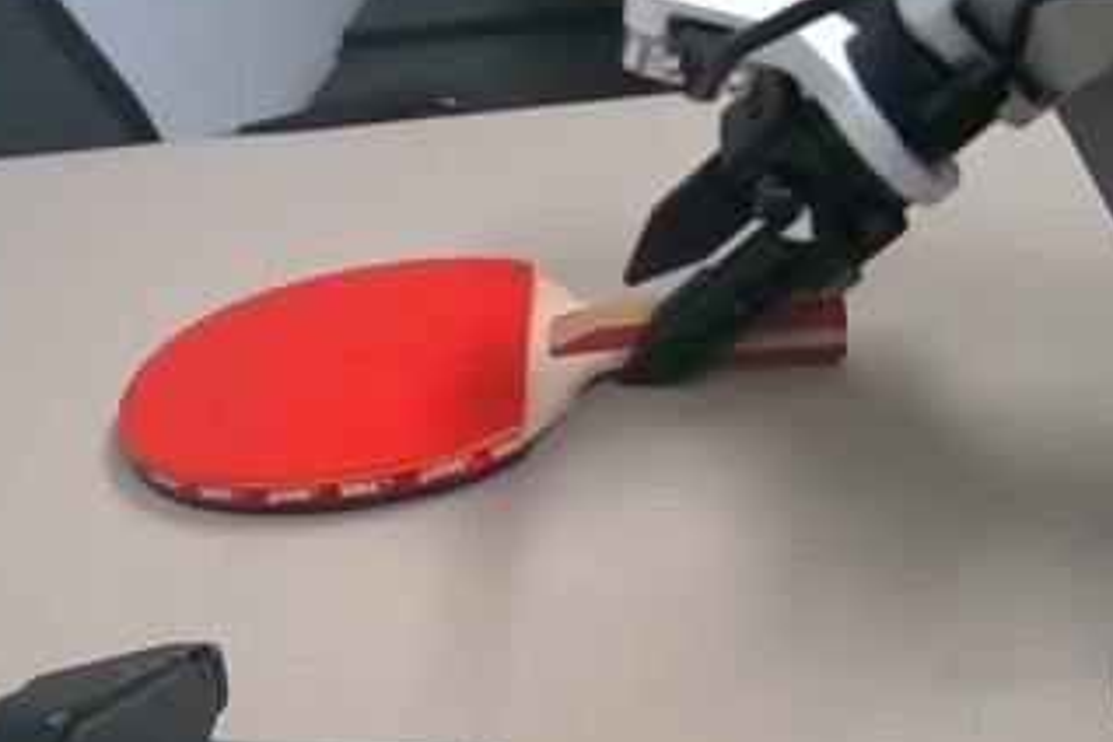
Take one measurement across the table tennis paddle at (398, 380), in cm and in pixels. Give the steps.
Real size ≈ 18.5 cm
Endpoints: (121, 427), (636, 341)
Apparent size = √((636 - 121)² + (427 - 341)²) = 522 px
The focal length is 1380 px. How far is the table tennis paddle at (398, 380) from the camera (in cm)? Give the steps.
Depth = focal length × real size / apparent size = 1380 × 18.5 / 522 = 48.9 cm
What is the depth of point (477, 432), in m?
0.445
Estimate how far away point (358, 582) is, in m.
0.413
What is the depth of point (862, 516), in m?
0.402
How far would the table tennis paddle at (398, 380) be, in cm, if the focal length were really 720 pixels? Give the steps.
Depth = focal length × real size / apparent size = 720 × 18.5 / 522 = 25.5 cm
